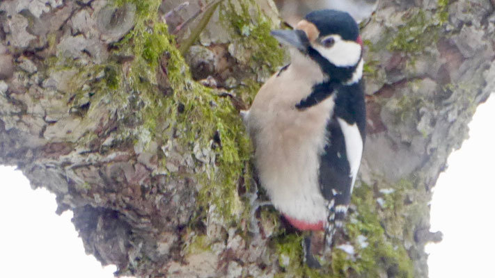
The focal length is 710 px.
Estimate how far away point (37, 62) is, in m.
0.370
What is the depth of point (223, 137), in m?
0.427
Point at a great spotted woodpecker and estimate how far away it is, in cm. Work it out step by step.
Position in the image: (312, 122)
Edges: (301, 229), (322, 10)
Apparent span = √((322 - 301)² + (229 - 10)²) = 220 px
Physical span ≈ 14.5 cm
Depth = focal length × physical span / apparent span = 710 × 14.5 / 220 = 46.8 cm
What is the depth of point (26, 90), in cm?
37.3
